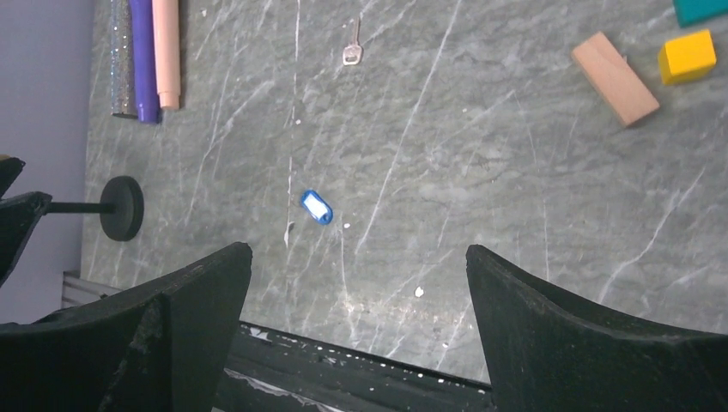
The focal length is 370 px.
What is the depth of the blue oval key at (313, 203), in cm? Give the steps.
True span ≈ 4.7 cm
Edges: (304, 193), (330, 221)
Apparent span = √((330 - 304)² + (221 - 193)²) = 38 px
Depth = focal length × true span / apparent span = 370 × 4.7 / 38 = 45.8 cm
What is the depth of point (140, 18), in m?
0.567
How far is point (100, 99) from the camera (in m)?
0.683
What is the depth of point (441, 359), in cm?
35.7
